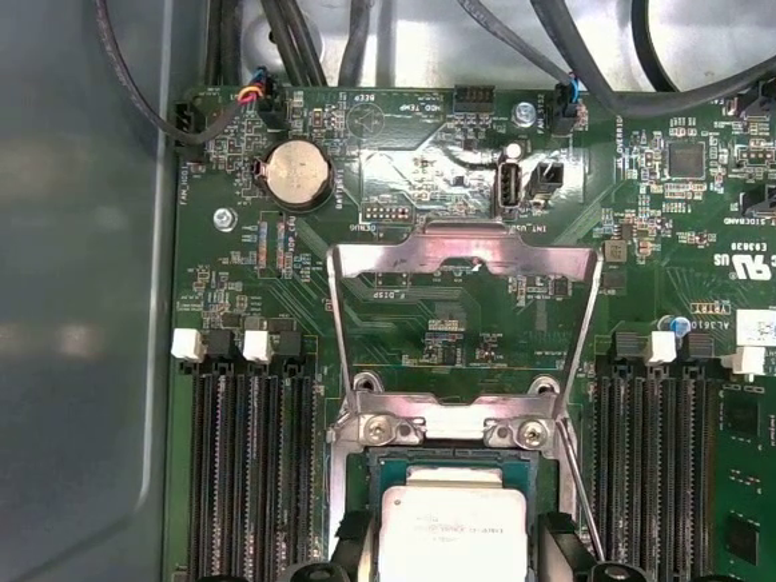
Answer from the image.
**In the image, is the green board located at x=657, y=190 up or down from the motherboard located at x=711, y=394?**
Up.

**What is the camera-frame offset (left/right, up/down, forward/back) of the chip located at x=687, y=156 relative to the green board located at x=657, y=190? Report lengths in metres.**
Right: 0.009 m / up: 0.011 m / back: 0.000 m.

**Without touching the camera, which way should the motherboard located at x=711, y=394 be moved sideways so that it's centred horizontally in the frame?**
Left.

